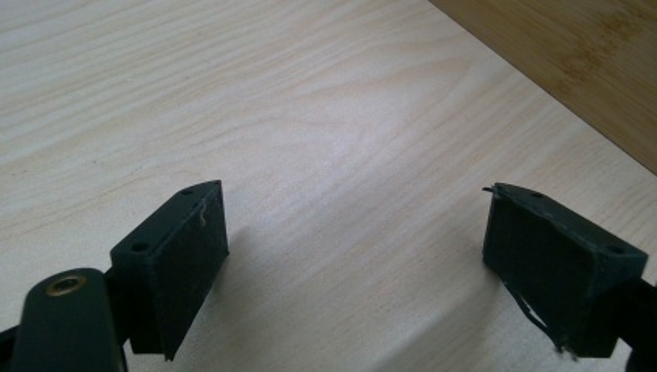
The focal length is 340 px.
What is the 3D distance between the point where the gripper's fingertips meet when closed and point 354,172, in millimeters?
12

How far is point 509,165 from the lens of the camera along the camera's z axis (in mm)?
117

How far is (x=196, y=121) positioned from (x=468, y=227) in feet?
0.338

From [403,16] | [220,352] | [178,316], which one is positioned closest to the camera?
[178,316]

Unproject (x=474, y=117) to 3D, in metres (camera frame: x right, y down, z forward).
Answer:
(0.055, -0.026, 0.126)

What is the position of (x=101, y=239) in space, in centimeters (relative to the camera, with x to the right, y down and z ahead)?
(-7.1, 1.7, 10.4)

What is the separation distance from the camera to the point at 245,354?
89 mm

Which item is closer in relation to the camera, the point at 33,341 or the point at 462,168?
the point at 33,341

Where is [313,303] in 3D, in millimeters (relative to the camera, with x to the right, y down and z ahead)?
(-4, 33, 95)

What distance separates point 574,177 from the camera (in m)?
0.114

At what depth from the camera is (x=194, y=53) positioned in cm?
14.4

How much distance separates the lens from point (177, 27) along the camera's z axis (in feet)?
0.497

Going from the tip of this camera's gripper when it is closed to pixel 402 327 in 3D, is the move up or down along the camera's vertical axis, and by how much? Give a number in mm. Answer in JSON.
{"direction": "down", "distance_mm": 32}

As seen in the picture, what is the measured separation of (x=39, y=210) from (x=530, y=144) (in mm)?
169

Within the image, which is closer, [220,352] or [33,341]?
[33,341]

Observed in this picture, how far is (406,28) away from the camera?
150mm

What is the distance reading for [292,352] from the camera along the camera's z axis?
0.294 ft

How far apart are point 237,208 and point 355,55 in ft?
0.269

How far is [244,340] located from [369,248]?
1.72 inches

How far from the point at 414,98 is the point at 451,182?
3.8cm

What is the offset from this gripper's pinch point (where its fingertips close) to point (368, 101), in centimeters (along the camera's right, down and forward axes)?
(0.6, -4.0, 1.7)

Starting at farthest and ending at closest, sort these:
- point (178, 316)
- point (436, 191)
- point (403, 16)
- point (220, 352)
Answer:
point (403, 16), point (436, 191), point (220, 352), point (178, 316)

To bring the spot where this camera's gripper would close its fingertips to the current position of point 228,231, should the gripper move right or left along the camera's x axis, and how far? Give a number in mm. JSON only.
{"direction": "left", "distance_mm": 41}

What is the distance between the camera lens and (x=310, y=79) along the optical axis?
13.6cm

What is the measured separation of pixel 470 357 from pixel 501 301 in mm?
18

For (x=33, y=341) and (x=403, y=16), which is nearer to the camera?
(x=33, y=341)

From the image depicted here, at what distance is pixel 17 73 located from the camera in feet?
0.454
